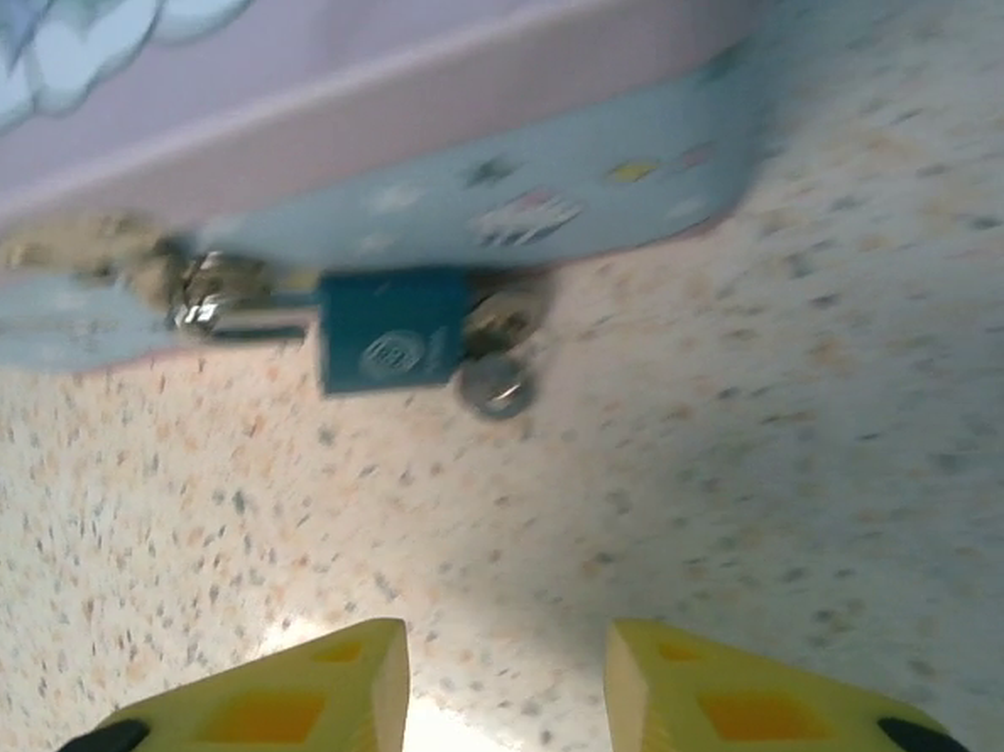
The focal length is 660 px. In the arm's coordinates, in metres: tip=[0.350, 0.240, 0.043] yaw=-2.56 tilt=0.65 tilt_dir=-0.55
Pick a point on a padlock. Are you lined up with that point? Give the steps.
Padlock: at (392, 332)
Where the gripper would land, going straight down: (558, 610)
Error right in the image ≈ -0.022 m
Error up in the image ≈ 0.049 m
Image right, in the arm's axes = (cos(yaw), sin(yaw)) = (cos(-2.56), sin(-2.56)) = (-0.836, -0.549)
Image up, in the arm's axes = (-sin(yaw), cos(yaw)) = (0.549, -0.836)
Move = error right × image right + error up × image up = -0.022 × (-0.836, -0.549) + 0.049 × (0.549, -0.836) = (0.045, -0.029) m
Target = tip + move = (0.350, 0.240) + (0.045, -0.029) = (0.395, 0.211) m
Distance to move = √(0.045² + (-0.029)²) = 0.054 m
Lined up (within 0.02 m)? 0.054 ≥ 0.02, so no
